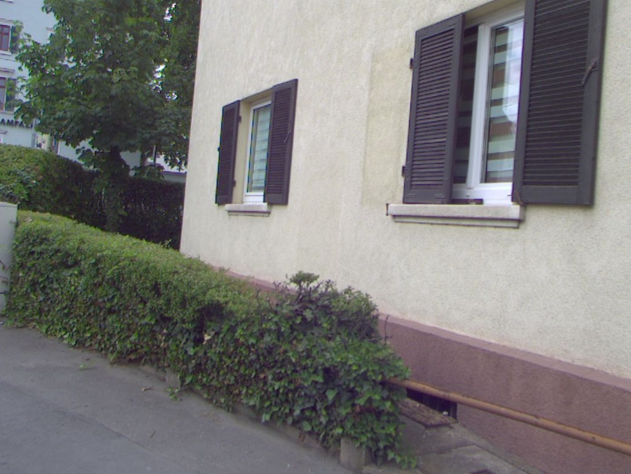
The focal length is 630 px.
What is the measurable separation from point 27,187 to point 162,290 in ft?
18.3

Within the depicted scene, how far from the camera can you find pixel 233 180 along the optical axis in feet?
27.0

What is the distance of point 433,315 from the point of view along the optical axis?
14.8ft

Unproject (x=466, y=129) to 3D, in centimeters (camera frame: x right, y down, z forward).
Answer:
(114, -78, 473)

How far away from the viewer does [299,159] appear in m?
6.67

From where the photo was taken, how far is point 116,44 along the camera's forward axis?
10.8 m

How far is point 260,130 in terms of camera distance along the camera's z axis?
27.3 feet

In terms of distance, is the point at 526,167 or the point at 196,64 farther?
the point at 196,64

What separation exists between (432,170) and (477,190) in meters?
0.40

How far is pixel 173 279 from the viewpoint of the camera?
14.0 ft

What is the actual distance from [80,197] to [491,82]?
29.5 ft

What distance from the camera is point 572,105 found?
3482 mm

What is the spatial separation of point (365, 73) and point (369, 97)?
26 cm

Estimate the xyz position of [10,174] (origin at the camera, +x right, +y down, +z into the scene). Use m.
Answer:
(-4.43, -0.88, 9.33)

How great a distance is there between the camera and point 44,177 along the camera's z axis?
985cm

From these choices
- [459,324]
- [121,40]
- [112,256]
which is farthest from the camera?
[121,40]

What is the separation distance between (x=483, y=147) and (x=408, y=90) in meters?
0.86

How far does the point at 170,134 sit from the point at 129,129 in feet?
4.84

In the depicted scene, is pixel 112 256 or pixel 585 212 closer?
pixel 585 212

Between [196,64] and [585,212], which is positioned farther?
[196,64]

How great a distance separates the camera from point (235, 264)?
26.5 feet

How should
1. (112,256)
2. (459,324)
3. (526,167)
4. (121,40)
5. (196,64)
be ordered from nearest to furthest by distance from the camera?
(526,167) → (459,324) → (112,256) → (121,40) → (196,64)

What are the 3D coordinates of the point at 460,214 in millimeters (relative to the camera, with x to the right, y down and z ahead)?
(979, -147, 4254)
